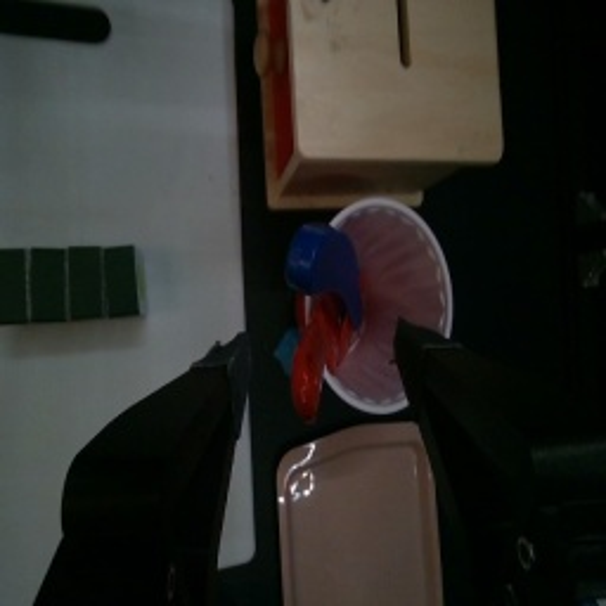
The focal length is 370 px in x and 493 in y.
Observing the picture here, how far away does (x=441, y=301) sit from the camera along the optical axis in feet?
0.801

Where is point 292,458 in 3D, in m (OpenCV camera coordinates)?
(-0.011, 0.099, 0.317)

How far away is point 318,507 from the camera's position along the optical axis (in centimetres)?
32.5

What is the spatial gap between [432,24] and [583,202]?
0.932 ft

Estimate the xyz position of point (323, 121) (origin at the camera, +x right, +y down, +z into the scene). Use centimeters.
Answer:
(1.0, -8.0, 21.7)

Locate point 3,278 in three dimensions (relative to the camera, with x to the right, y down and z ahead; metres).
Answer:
(-0.191, -0.012, 0.232)

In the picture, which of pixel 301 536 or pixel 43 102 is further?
pixel 301 536

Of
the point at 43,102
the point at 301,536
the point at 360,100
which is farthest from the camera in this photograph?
the point at 301,536

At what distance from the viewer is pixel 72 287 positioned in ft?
0.794

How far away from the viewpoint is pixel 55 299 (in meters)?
0.239

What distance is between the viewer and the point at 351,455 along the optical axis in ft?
1.095

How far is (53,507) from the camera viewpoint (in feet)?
0.885

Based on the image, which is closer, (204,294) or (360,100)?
(360,100)

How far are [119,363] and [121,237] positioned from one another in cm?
7.2

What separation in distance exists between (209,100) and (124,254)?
119 millimetres

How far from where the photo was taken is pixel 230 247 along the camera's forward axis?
305mm

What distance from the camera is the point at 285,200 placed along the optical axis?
0.301m

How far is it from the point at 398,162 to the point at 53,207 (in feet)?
0.812

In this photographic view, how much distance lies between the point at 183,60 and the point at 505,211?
0.328 metres

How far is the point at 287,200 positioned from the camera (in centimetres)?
30.1

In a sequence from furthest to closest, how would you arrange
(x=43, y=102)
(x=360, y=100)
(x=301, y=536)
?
(x=301, y=536), (x=43, y=102), (x=360, y=100)

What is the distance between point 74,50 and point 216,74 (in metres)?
0.103
